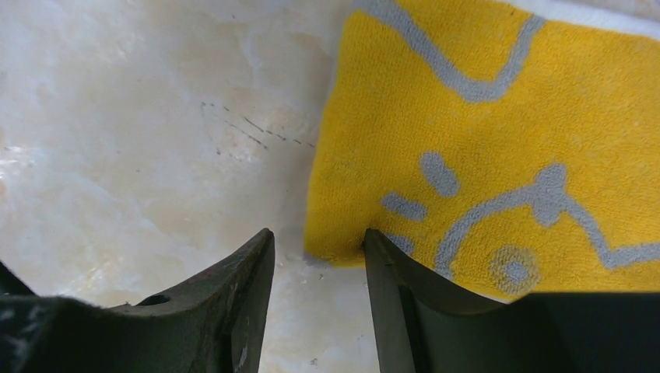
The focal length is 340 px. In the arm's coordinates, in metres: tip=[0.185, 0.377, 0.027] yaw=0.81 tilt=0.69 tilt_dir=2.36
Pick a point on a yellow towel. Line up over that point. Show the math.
Yellow towel: at (489, 151)
Going straight down, the gripper lands at: (321, 234)
Error right in the picture: about 0.067 m
Error up in the picture: about 0.038 m
Picture right, in the arm's axes = (cos(yaw), sin(yaw)) = (cos(0.81), sin(0.81)) = (0.689, 0.724)
Picture up, in the arm's axes = (-sin(yaw), cos(yaw)) = (-0.724, 0.689)
Move = error right * picture right + error up * picture up = 0.067 * (0.689, 0.724) + 0.038 * (-0.724, 0.689) = (0.019, 0.075) m
Goal = tip + move = (0.185, 0.377) + (0.019, 0.075) = (0.204, 0.452) m
Length of the move = sqrt(0.019^2 + 0.075^2) = 0.077 m
Lined up before moving (within 0.02 m)? 0.077 >= 0.02, so no
